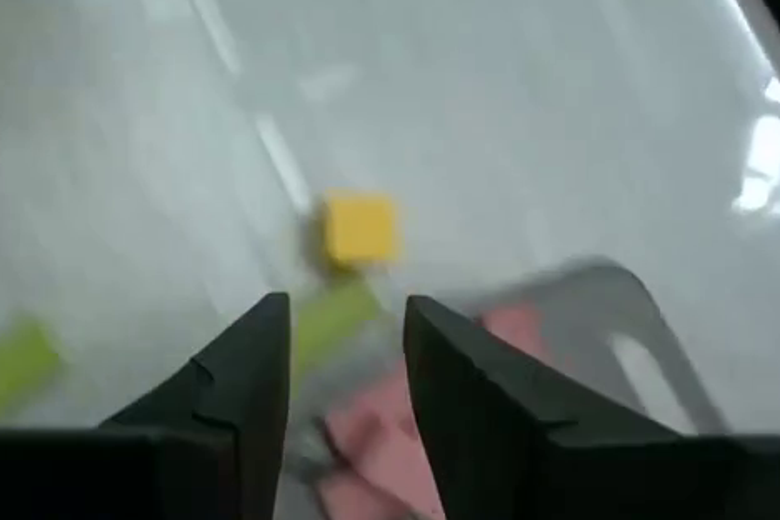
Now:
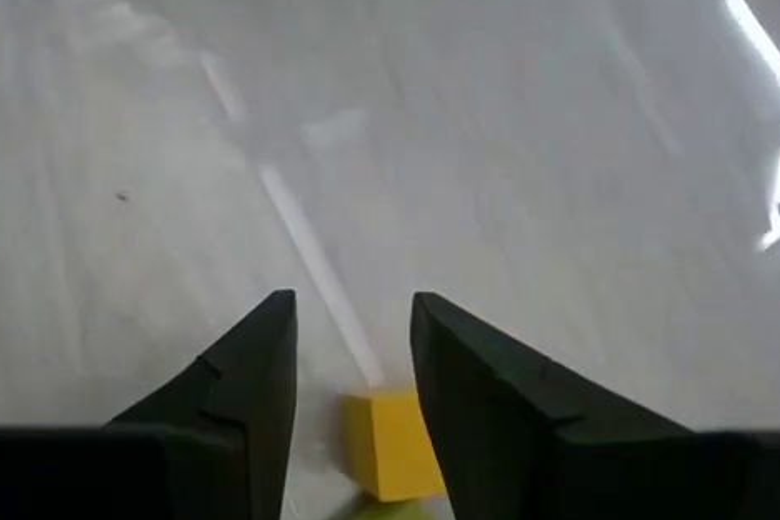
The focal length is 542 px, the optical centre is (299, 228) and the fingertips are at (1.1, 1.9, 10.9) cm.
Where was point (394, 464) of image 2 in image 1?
[349, 233]
